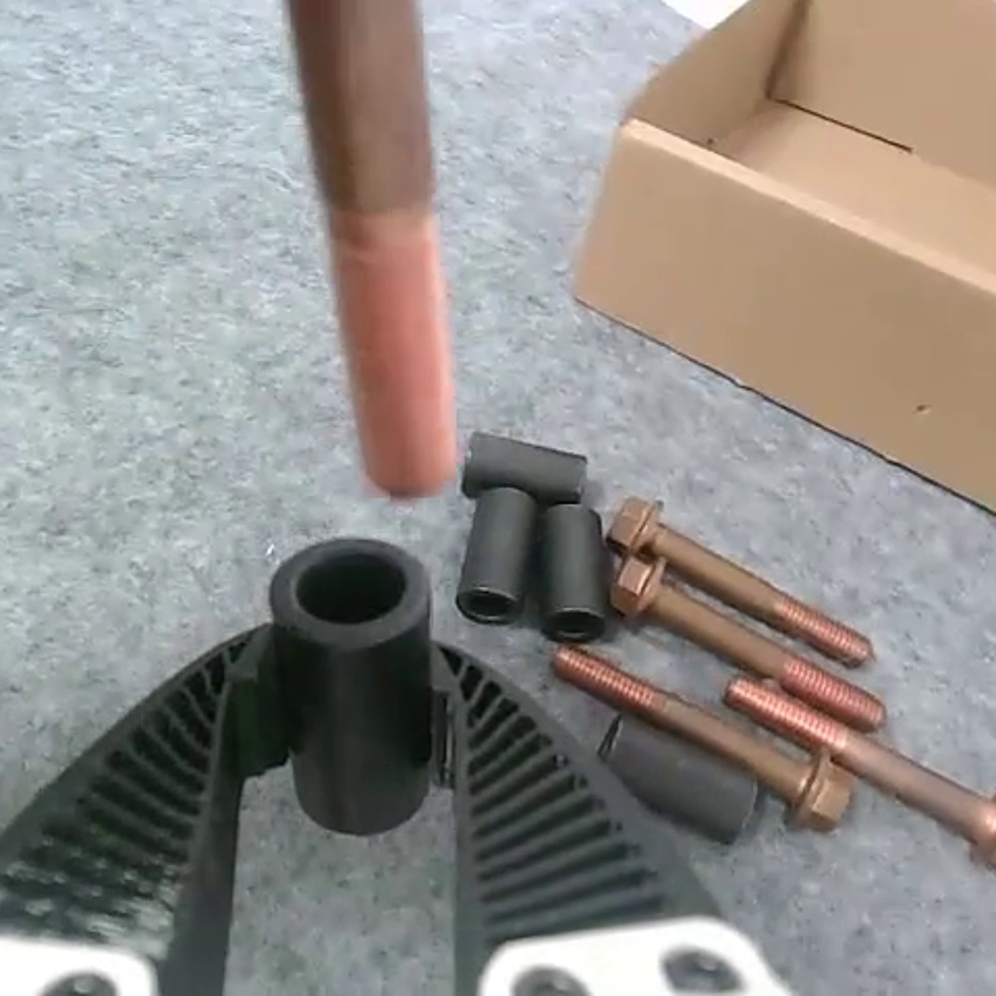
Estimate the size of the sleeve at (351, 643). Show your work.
Real size ~ 4.2 cm
Edge pixels: (348, 540), (359, 835)
Apparent size = sqrt((359 - 348)**2 + (835 - 540)**2) = 295 px
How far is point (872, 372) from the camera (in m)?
0.283
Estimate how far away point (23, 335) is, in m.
0.299
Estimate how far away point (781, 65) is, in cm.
41.0
